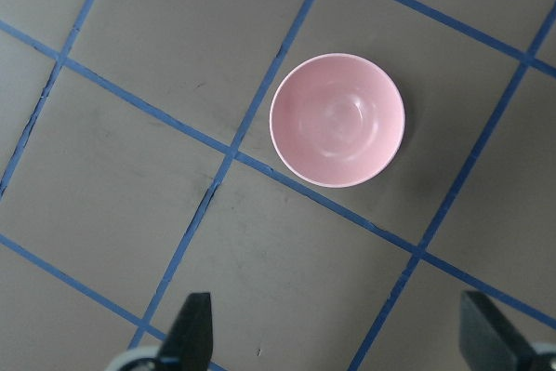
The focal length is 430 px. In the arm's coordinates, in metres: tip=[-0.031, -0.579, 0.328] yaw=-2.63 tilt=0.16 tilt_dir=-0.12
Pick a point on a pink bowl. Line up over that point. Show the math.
Pink bowl: pixel (337, 112)
Spot straight below the gripper: (348, 196)
Offset right in the image ~ -0.010 m
Offset up in the image ~ 0.094 m
Image right, in the arm's axes = (cos(yaw), sin(yaw)) = (cos(-2.63), sin(-2.63)) = (-0.872, -0.490)
Image up, in the arm's axes = (-sin(yaw), cos(yaw)) = (0.490, -0.872)
Move = offset right * image right + offset up * image up = -0.010 * (-0.872, -0.490) + 0.094 * (0.490, -0.872) = (0.055, -0.077) m
Goal = tip + move = (-0.031, -0.579) + (0.055, -0.077) = (0.024, -0.656) m
Distance to move = sqrt(0.055**2 + (-0.077)**2) = 0.095 m
Lined up before moving (within 0.02 m)? 0.095 >= 0.02, so no
